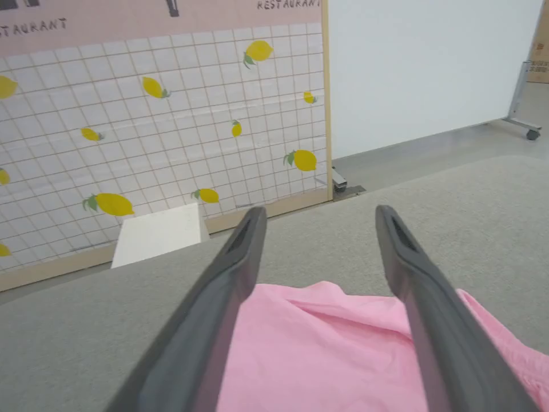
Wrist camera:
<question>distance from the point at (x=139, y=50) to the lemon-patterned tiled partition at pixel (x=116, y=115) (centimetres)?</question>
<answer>16.9cm.</answer>
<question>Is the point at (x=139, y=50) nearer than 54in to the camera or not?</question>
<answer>Yes.</answer>
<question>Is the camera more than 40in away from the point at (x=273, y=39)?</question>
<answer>No.</answer>
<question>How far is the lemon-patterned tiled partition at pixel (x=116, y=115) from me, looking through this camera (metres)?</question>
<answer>0.730m.</answer>
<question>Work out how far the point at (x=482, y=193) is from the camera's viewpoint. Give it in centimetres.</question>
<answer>43.7cm.</answer>
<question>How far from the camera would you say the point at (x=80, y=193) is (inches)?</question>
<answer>32.0in.</answer>
